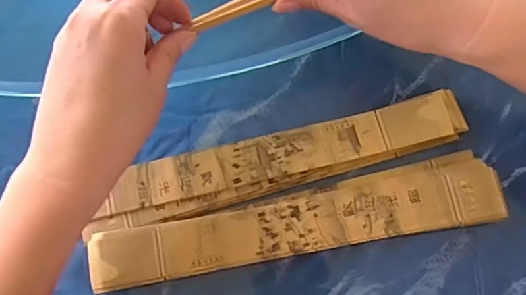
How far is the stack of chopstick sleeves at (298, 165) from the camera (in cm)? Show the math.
Edge pixels: (98, 208), (465, 118)
True span ≈ 25.8 cm
Span in the image = √((465 − 98)² + (208 − 118)²) = 378 px
Focal length ≈ 490 px
Distance = focal length × true span ÷ span in the image = 490 × 25.8 ÷ 378 = 33.4 cm
